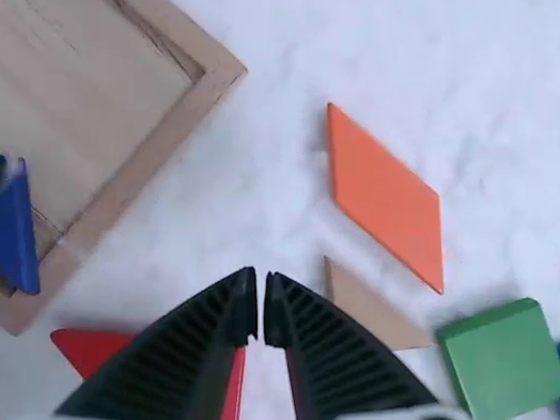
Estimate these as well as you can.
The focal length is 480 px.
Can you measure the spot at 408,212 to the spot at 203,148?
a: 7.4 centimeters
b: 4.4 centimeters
a: 7.4 centimeters
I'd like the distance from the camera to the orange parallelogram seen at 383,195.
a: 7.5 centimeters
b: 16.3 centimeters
b: 16.3 centimeters
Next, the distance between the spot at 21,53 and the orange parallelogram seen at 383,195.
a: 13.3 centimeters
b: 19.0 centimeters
a: 13.3 centimeters
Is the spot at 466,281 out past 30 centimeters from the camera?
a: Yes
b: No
b: No
